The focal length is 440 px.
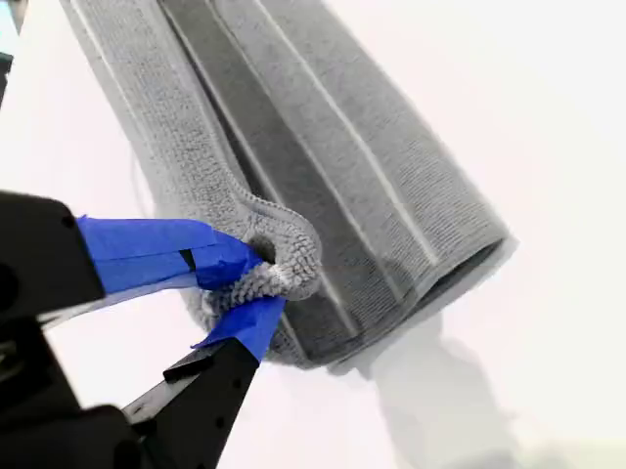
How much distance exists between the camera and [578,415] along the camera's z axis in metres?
0.132

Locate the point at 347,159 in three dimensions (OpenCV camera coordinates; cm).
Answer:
(1.3, -3.0, 17.7)

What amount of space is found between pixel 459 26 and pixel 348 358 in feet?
0.437

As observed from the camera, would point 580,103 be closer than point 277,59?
Yes

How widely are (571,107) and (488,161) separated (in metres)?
0.029

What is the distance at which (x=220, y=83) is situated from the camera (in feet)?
0.736

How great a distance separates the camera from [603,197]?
5.33 inches

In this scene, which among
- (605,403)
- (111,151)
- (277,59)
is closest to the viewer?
(605,403)

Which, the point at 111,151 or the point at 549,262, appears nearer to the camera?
the point at 549,262

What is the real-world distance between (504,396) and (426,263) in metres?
0.049

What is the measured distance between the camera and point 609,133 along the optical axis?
13.4cm

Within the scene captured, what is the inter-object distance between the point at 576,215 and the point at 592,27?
0.058 m

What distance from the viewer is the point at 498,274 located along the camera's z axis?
14.9cm

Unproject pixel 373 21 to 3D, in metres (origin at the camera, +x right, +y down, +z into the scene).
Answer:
(0.024, -0.088, 0.184)

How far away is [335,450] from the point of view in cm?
18.2

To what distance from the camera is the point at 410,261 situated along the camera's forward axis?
0.157 meters

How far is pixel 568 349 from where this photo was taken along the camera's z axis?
13.6 centimetres

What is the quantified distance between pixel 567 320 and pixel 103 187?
32.8 centimetres

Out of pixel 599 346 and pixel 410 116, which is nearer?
pixel 599 346

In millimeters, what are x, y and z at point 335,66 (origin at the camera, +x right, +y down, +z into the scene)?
(8, -70, 186)

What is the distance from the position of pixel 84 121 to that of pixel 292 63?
249mm

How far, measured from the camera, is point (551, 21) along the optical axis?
14.3 cm

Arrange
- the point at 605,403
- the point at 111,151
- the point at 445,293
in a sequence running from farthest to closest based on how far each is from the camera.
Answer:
the point at 111,151, the point at 445,293, the point at 605,403
